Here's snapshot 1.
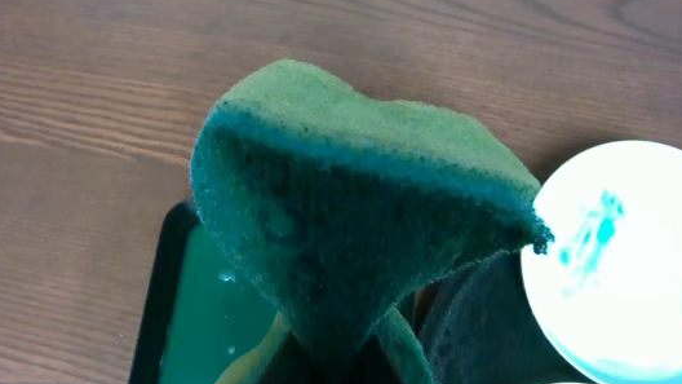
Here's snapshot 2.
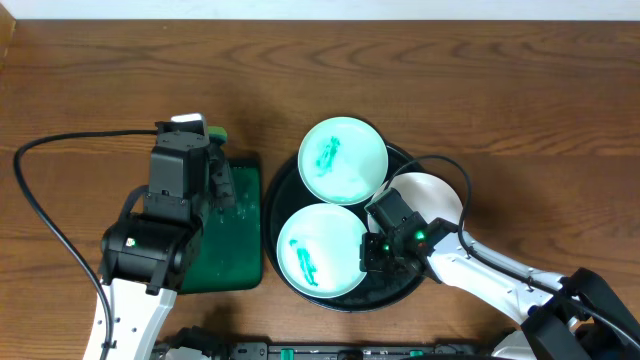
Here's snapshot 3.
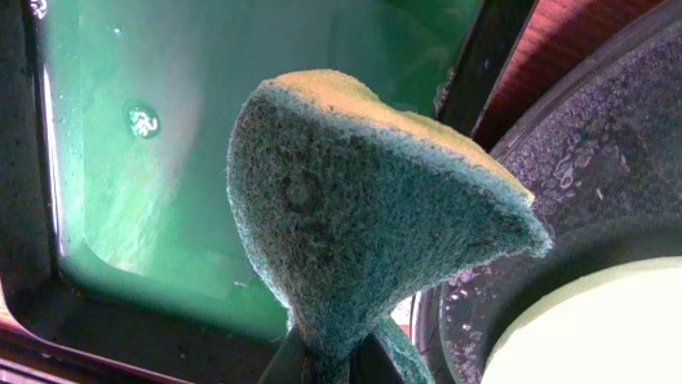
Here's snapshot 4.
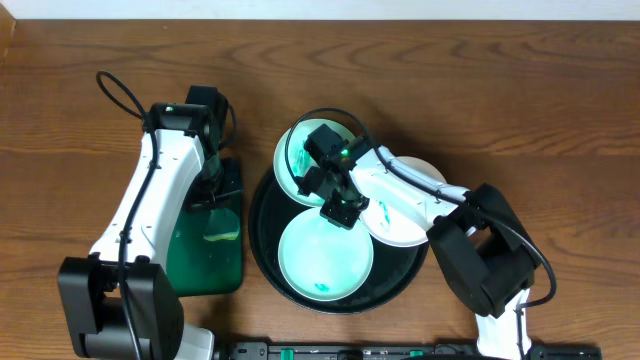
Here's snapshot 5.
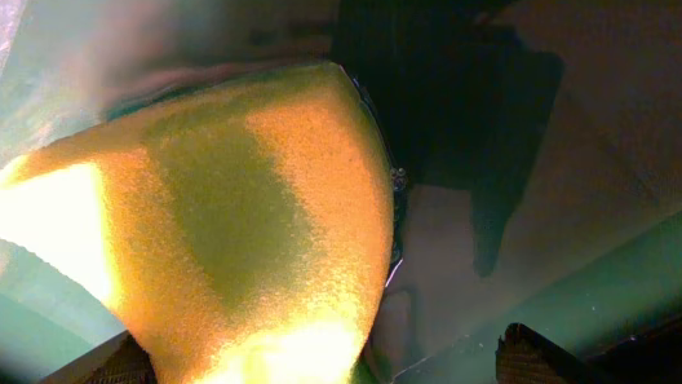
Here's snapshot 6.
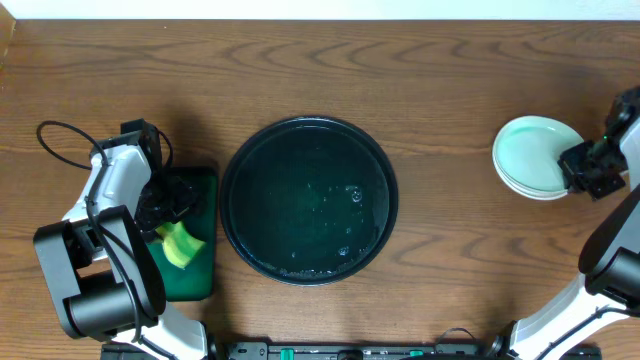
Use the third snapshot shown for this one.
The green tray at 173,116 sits 195 millimetres from the camera.
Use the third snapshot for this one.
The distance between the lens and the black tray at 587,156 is 183 millimetres.
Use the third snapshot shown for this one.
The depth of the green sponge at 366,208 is 74 millimetres.
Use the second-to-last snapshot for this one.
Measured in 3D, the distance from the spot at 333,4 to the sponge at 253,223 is 44 millimetres.
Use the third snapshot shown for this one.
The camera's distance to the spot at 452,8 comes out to 161 millimetres.
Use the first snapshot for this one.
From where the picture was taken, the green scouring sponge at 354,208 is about 73 millimetres away.
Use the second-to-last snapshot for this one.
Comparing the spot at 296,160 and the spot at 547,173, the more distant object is the spot at 547,173.
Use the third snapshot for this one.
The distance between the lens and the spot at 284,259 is 80 millimetres.
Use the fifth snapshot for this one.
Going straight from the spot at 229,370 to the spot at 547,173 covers 82 millimetres.
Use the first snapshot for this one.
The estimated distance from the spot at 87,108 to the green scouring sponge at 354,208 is 395 millimetres.
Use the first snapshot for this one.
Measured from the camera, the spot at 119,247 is 338 millimetres away.
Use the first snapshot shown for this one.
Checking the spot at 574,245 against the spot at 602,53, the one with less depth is the spot at 574,245.
